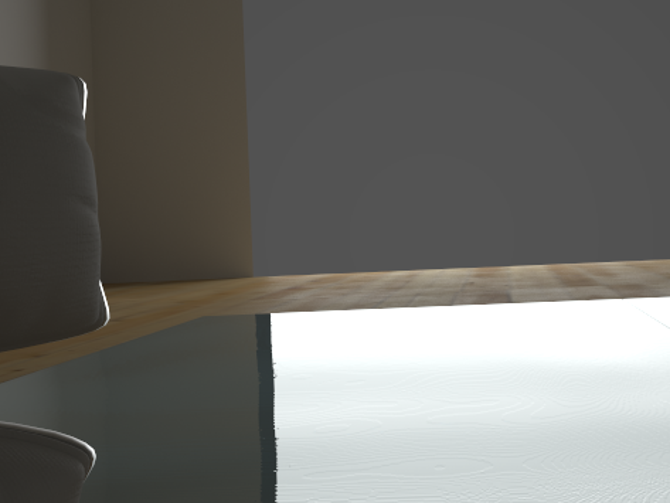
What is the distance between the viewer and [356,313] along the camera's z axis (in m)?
3.18

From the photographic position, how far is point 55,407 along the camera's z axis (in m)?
1.70

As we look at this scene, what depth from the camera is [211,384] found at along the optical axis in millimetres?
1860

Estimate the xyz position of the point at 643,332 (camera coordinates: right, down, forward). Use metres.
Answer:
(0.57, 0.15, 2.31)

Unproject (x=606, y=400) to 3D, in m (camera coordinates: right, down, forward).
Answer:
(0.33, 0.18, 1.49)

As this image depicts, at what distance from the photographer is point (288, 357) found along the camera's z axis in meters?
2.19

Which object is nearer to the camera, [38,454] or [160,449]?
[38,454]

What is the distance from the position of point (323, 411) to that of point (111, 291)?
3.81 metres

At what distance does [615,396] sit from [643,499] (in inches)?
22.2

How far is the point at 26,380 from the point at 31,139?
1.58 m

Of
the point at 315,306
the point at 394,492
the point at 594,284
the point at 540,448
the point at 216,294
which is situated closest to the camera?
the point at 394,492

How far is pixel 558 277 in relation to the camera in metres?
4.61

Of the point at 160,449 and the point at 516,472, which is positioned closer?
the point at 516,472

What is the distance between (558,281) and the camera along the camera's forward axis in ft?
14.1

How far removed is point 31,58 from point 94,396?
149 inches

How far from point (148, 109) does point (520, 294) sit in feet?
9.53

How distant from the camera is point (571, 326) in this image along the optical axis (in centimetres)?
251

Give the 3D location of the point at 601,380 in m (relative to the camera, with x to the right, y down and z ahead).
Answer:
(0.36, 0.17, 1.67)

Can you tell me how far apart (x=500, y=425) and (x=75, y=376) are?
3.06ft

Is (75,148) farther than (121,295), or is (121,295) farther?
(121,295)

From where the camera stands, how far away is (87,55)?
19.8 feet

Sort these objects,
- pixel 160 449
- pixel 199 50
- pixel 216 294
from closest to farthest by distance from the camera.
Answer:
pixel 160 449 → pixel 216 294 → pixel 199 50

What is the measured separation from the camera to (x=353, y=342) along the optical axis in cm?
241
